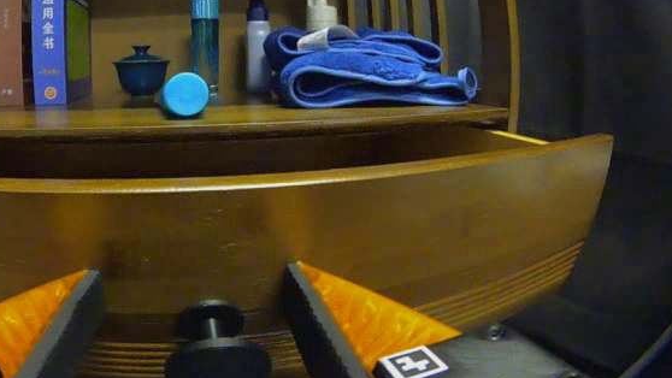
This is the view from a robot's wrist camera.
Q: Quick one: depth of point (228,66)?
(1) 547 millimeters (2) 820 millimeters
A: (1)
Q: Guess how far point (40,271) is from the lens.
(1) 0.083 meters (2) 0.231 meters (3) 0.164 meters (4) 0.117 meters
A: (4)
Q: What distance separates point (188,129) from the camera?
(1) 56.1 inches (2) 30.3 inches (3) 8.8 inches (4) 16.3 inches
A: (3)
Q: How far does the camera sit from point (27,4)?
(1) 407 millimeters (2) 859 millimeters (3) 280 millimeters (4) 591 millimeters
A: (3)
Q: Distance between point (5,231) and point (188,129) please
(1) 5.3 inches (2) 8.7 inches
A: (1)
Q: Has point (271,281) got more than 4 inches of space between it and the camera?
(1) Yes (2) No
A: (1)
